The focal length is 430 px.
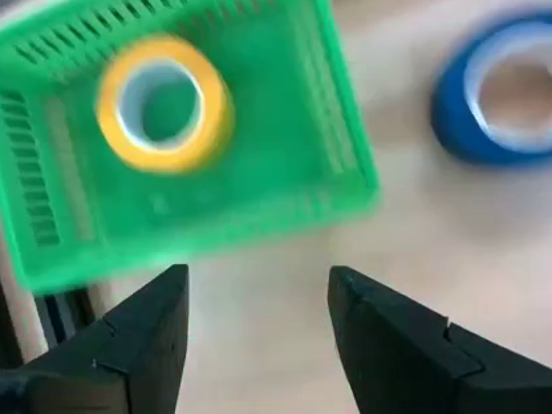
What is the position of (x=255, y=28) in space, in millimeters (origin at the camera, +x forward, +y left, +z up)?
(210, 11, 86)

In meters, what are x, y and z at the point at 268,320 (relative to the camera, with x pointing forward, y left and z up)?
(0.217, 0.004, -0.057)

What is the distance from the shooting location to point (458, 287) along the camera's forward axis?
0.676ft

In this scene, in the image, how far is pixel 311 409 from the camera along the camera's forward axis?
0.709 ft

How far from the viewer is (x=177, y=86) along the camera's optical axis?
8.38 inches

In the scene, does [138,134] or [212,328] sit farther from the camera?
[212,328]

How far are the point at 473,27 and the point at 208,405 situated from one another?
22.1 cm

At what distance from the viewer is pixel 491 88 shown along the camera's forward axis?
20.2 centimetres

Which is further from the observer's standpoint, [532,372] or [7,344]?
[7,344]

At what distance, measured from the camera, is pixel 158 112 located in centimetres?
21.5

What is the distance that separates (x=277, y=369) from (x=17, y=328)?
0.152 metres

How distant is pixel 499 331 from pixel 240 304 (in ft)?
0.390

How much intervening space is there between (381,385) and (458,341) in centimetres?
1.8

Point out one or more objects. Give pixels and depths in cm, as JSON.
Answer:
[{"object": "yellow tape roll", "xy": [165, 102], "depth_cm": 21.4}, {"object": "blue roll", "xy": [528, 89], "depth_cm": 20.0}]

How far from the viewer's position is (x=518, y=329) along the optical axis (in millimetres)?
204

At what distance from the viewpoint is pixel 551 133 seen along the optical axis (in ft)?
0.589

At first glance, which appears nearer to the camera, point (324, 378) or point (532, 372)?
point (532, 372)

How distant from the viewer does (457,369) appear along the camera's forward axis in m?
0.063
